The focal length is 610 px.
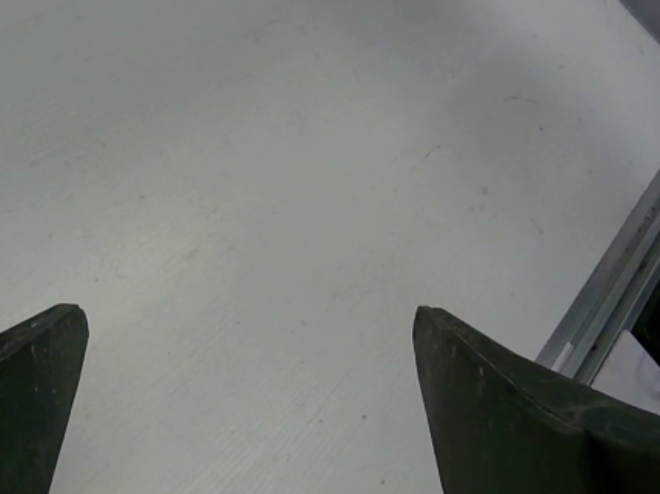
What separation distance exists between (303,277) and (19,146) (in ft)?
0.599

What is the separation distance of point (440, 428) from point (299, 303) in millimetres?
242

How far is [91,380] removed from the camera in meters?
0.299

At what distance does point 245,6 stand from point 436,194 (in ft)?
0.633

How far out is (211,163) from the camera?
0.374 meters

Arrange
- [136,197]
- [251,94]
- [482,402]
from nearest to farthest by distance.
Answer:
[482,402] < [136,197] < [251,94]

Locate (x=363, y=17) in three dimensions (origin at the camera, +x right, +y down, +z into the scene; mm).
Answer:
(26, -180, 479)

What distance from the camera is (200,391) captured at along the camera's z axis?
32.3 centimetres

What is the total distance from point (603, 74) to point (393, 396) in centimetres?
40.1

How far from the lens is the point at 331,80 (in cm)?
44.2

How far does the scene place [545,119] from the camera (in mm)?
534

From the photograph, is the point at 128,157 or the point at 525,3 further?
the point at 525,3

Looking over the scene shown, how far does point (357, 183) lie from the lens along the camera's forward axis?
1.378 feet

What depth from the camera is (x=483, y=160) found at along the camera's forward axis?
0.483 meters

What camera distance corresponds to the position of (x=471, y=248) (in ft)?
1.463

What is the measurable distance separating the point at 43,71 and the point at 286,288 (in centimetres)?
19.5

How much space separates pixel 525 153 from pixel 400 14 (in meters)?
0.151

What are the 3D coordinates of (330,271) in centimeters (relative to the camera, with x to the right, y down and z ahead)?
(-0.1, 1.6, 38.6)

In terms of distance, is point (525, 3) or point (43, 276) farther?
point (525, 3)

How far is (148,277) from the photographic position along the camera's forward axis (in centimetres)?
33.1

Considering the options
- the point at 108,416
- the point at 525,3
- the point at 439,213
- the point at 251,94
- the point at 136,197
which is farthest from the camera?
the point at 525,3

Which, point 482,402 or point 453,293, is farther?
point 453,293

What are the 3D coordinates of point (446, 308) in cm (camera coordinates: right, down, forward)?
(7.8, 4.2, 41.8)
